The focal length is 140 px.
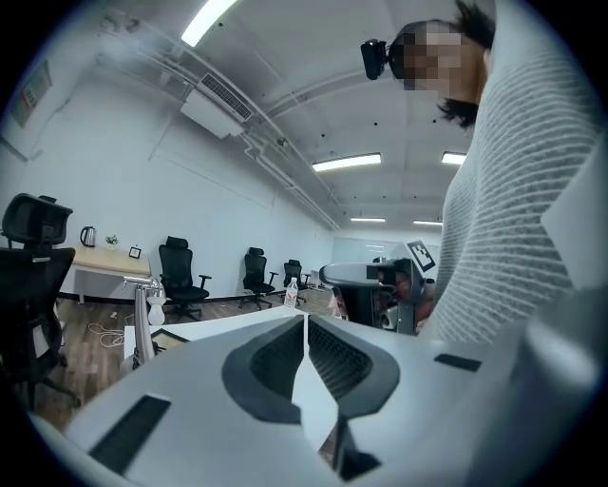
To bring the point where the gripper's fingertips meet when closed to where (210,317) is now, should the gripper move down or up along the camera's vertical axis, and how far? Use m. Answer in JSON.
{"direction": "down", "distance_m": 1.059}

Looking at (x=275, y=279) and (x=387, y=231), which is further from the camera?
(x=387, y=231)

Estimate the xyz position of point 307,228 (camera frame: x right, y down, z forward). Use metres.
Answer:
(0.040, -0.435, 4.593)

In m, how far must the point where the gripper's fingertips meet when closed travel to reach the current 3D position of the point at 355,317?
0.128

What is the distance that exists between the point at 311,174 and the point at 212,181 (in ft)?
8.323

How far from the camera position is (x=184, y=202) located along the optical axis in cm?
176.2

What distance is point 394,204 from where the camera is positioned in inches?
171.36

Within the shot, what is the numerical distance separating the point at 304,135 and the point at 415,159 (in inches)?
98.48

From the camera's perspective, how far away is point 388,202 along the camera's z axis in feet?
14.613

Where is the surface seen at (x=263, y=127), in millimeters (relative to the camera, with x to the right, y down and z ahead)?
(-785, -2117, 2186)

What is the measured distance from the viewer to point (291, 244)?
13.050 ft

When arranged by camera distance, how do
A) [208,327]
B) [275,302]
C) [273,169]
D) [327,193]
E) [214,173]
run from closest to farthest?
[208,327] < [214,173] < [273,169] < [275,302] < [327,193]

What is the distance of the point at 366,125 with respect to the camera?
205.9 centimetres

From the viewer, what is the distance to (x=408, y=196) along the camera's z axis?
3906mm

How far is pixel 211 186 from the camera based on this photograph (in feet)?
6.850

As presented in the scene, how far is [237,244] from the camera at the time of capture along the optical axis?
2.643m

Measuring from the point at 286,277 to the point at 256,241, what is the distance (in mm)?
1179

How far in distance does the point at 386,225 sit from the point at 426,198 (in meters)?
1.716

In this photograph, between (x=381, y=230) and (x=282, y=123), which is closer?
(x=282, y=123)

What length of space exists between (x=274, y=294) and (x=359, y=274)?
371.8cm

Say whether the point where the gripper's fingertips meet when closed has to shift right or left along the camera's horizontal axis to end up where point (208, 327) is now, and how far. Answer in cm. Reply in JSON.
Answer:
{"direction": "left", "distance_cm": 40.3}

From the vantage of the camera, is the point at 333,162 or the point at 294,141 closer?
the point at 333,162

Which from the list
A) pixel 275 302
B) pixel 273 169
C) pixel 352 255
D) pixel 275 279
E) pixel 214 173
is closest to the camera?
pixel 214 173

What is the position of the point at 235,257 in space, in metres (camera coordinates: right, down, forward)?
(-1.379, 0.293, 2.616)

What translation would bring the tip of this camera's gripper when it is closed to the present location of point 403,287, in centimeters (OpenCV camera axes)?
(12.8, 1.1, 6.4)

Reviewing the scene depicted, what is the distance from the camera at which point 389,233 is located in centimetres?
483.2

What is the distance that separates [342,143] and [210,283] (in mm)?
3781
